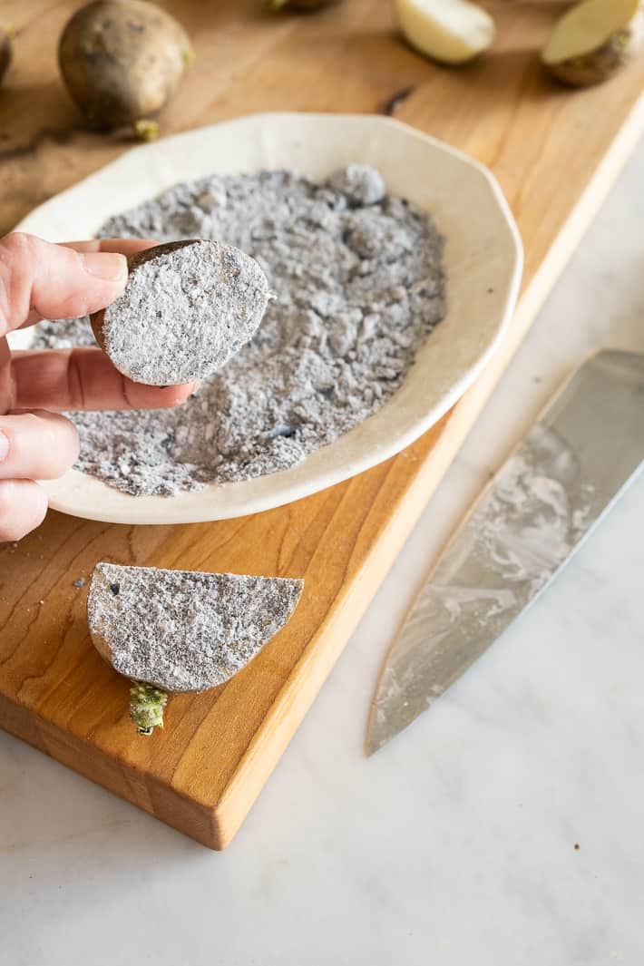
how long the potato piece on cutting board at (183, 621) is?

Roughly 5.7cm.

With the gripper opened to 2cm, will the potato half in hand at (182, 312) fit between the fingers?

No.

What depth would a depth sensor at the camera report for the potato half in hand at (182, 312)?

Roughly 42.2cm.

